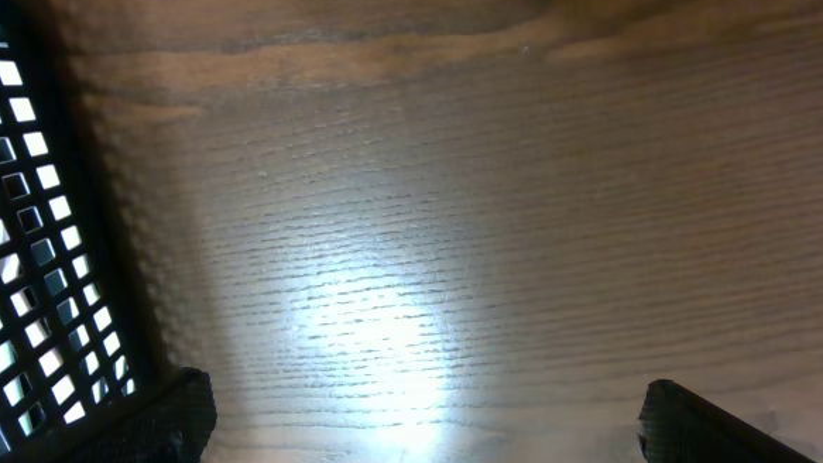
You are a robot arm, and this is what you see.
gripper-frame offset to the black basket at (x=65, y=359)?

13.7 cm left, then 4.1 cm down, then 6.6 cm forward

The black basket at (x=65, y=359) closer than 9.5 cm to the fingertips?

No

